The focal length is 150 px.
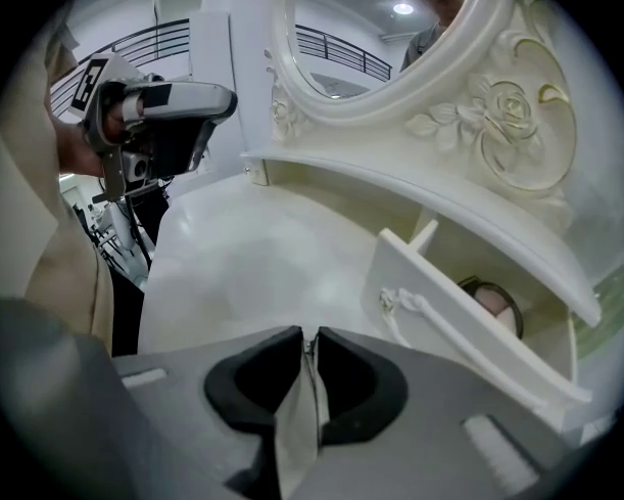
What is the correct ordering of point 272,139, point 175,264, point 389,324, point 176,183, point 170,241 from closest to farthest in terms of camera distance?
point 389,324 < point 175,264 < point 170,241 < point 272,139 < point 176,183

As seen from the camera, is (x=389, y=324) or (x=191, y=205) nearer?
(x=389, y=324)

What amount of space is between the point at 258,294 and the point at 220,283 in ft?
0.184

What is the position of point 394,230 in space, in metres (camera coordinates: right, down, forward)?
(0.124, -0.029, 0.215)

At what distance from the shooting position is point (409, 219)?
9.07 inches

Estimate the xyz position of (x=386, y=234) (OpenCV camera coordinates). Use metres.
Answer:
(0.044, -0.009, 0.086)

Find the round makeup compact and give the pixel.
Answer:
(496, 303)

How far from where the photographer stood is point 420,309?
2.73 inches

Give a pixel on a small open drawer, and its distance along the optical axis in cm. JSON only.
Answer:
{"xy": [441, 332], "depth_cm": 6.0}

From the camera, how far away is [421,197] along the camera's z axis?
0.331 ft

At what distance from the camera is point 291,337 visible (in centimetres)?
9.4

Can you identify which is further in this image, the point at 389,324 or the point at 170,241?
the point at 170,241

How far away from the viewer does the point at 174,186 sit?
0.801 m

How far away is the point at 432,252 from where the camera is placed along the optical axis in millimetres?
120

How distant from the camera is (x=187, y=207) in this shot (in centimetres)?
37.3

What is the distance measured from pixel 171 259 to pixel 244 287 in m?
0.168

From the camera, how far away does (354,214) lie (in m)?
0.256

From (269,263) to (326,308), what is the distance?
91 millimetres

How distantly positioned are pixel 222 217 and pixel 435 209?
0.347m
